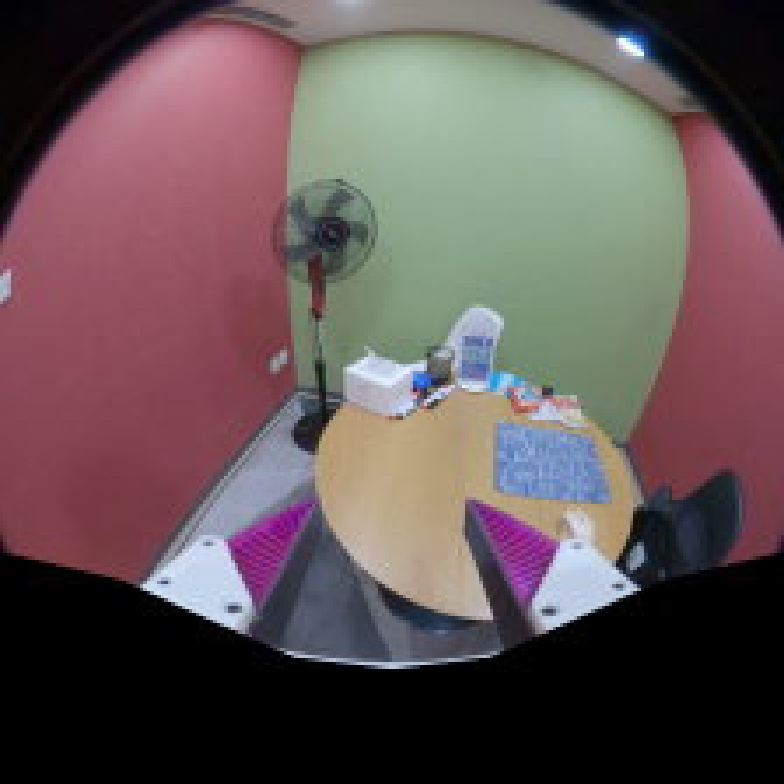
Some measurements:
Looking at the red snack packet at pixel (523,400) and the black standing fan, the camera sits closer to the red snack packet.
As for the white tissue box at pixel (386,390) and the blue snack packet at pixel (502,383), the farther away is the blue snack packet.
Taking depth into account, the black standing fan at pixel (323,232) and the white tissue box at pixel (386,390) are 69.8 cm apart.
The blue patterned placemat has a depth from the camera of 64.7 cm.
